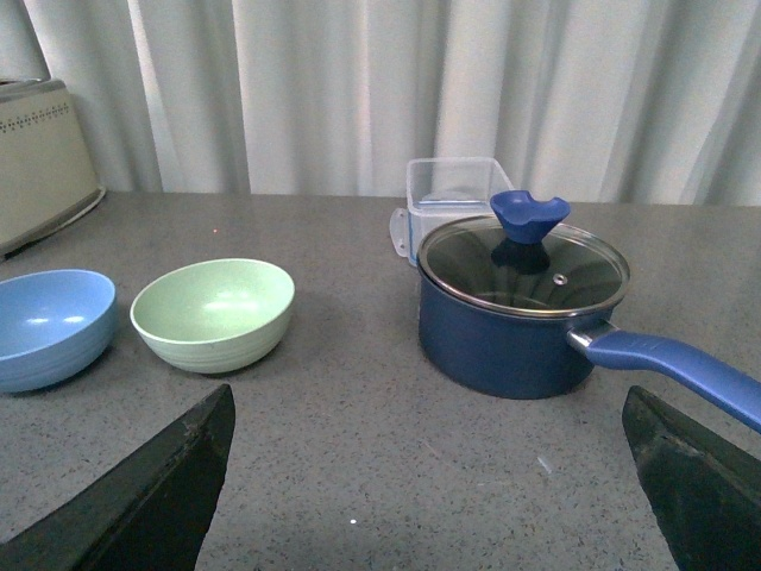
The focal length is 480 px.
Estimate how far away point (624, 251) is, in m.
0.604
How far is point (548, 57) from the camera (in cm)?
66.9
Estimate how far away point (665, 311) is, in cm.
48.6
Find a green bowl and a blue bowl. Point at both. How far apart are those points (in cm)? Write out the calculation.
Green bowl: at (212, 315), depth ≈ 44.9 cm
Blue bowl: at (60, 312), depth ≈ 43.8 cm
Offset in the image plane ≈ 13.9 cm
Depth offset = 44.9 − 43.8 = 1.1 cm
Straight-line distance = √(offset in the image plane² + depth offset²) = √(13.9² + 1.1²) = 13.9 cm
